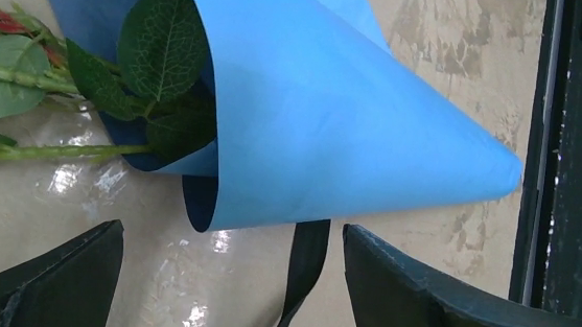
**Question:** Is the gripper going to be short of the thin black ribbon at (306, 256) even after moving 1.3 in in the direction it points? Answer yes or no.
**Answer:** Yes

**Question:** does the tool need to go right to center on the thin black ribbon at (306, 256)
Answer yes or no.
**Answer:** Yes

